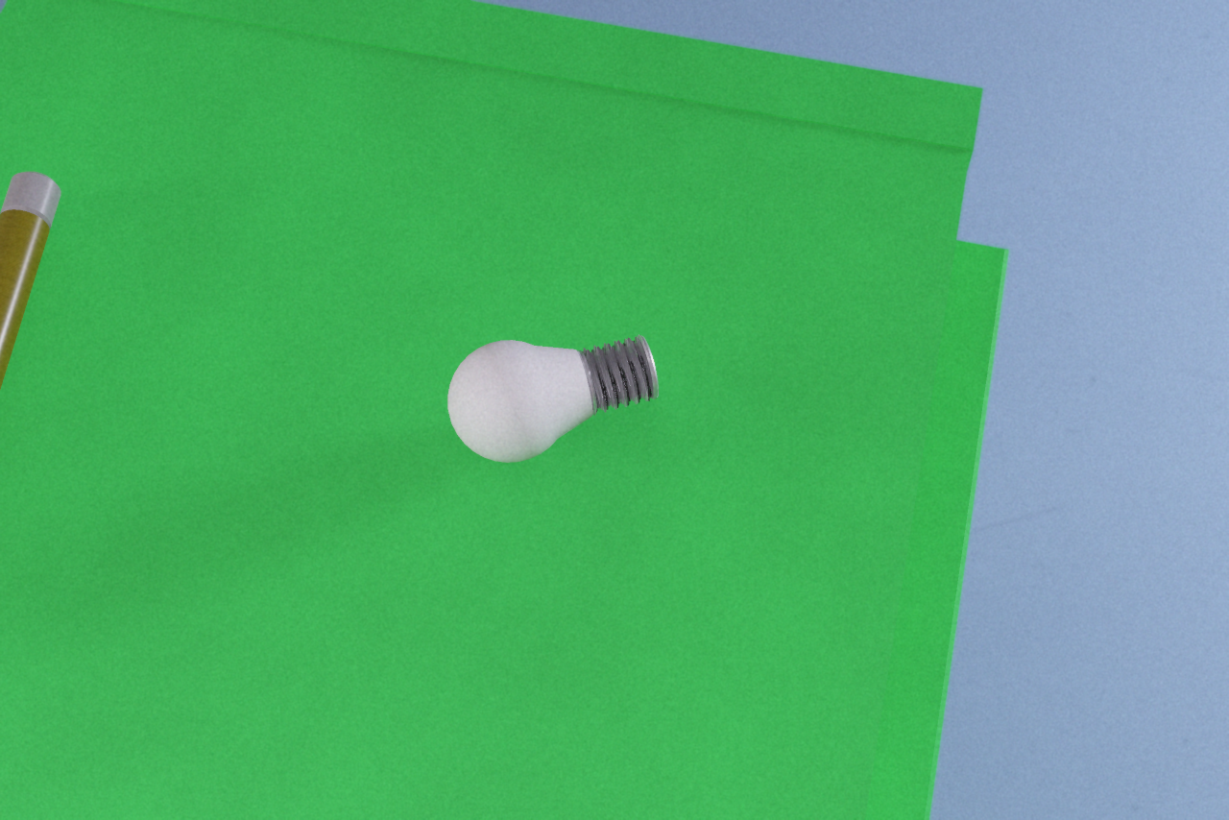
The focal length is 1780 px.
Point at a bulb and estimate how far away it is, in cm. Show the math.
Position in the image: (542, 393)
Edges: (447, 404), (657, 394)
Apparent size = √((657 − 447)² + (404 − 394)²) = 210 px
Real size ≈ 3.7 cm
Distance from the camera = focal length × real size / apparent size = 1780 × 3.7 / 210 = 31.4 cm
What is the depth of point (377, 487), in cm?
31.1
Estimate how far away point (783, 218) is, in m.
0.339
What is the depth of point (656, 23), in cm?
91.2
